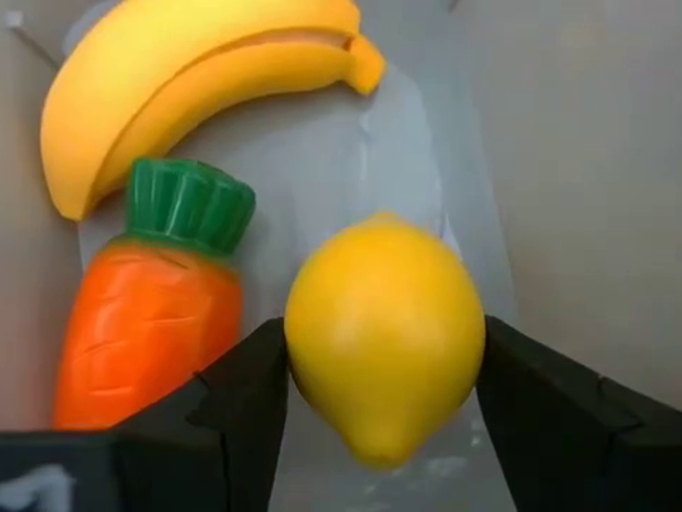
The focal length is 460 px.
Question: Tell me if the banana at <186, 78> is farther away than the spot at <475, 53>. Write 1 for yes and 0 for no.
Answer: 0

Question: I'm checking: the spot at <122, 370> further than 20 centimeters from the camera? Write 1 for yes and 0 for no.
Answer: 0

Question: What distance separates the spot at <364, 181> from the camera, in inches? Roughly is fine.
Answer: Around 5 inches

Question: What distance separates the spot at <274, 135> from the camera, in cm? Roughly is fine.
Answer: Around 14 centimeters

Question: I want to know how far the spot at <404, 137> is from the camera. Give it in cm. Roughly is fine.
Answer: Around 14 centimeters

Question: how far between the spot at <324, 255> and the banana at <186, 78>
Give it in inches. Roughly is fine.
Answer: Around 2 inches

